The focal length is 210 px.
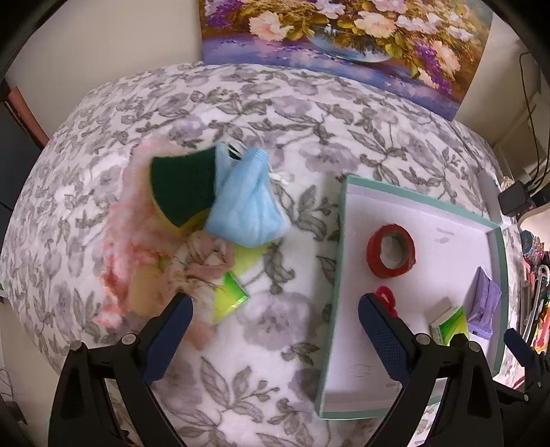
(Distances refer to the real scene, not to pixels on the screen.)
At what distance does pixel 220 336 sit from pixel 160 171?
159 mm

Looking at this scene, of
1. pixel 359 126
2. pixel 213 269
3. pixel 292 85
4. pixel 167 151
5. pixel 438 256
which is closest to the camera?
pixel 213 269

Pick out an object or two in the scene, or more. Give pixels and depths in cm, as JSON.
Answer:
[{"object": "green tissue pack", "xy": [228, 295], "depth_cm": 16.8}, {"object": "pink fluffy cloth", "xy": [125, 240], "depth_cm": 16.0}, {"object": "blue face mask", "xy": [246, 201], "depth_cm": 15.7}, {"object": "beige rag", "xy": [203, 261], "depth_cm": 15.6}]

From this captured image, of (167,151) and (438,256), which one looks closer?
(167,151)

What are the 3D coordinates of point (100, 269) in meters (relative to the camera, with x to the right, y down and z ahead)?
(-0.213, 0.041, 0.193)

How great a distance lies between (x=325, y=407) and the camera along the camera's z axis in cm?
14.8

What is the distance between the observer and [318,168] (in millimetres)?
240

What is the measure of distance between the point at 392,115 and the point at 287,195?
26.2cm

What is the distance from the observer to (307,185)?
23.1 cm

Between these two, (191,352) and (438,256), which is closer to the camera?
(191,352)

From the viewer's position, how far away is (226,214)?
0.483 ft

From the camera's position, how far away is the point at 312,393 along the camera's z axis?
157mm

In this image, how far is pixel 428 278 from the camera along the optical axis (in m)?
0.19

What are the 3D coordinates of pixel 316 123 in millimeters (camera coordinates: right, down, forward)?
(62, -163, 269)

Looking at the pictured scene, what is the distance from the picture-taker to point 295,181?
0.23 meters

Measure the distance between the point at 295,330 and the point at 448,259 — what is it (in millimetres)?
211

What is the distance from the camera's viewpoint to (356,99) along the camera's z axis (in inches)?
11.62

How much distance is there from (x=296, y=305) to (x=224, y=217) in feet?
0.34
